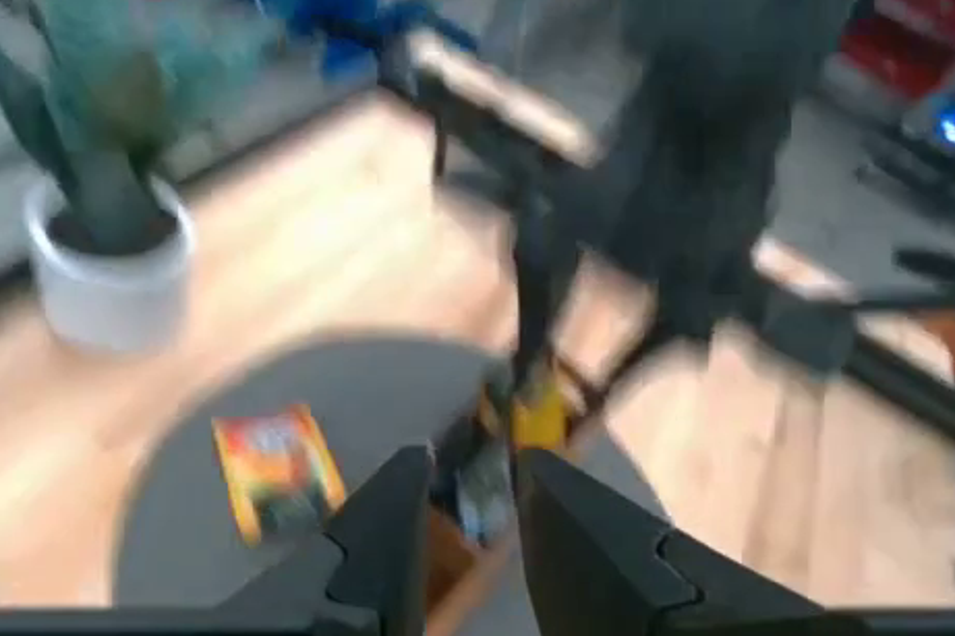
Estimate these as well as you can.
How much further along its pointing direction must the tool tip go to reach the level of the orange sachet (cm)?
27.2 centimeters.
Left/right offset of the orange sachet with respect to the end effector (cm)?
9.6 centimeters to the left.
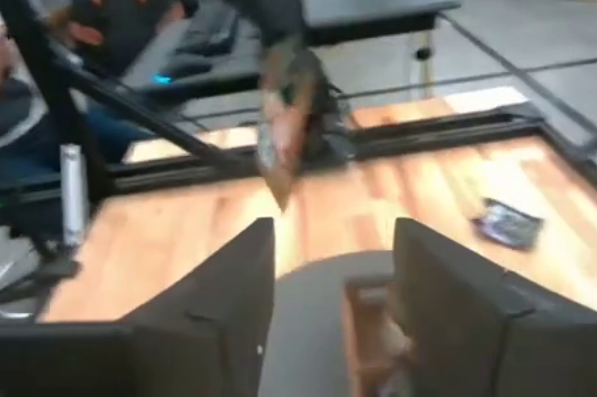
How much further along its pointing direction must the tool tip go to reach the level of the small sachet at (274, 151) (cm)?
6.5 centimeters.
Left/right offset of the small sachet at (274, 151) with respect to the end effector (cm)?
2.0 centimeters to the left.
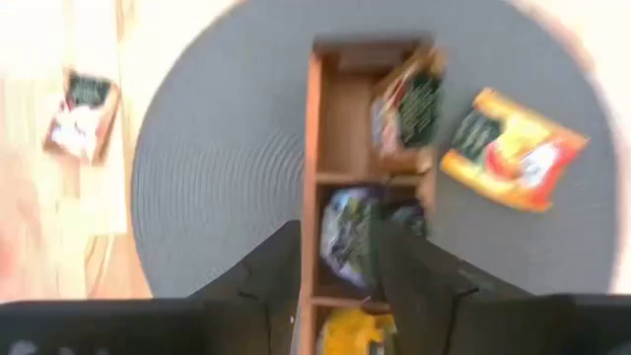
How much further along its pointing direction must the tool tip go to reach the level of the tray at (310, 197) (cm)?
9.0 centimeters.
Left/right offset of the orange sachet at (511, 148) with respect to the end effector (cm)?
12.7 centimeters to the right.
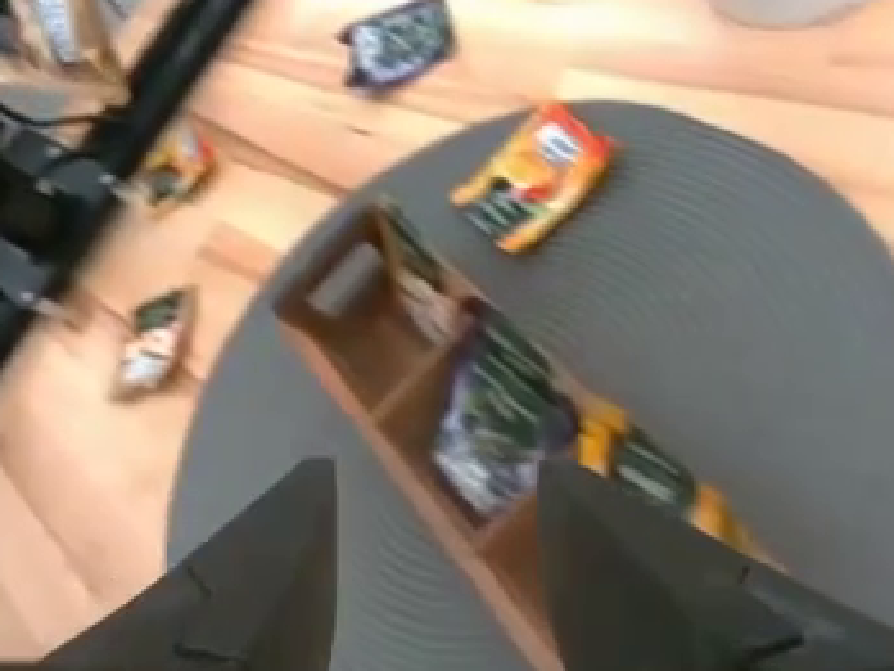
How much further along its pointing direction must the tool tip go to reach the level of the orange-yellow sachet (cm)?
32.8 centimeters.
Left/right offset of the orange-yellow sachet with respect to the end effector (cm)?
7.5 centimeters to the right.
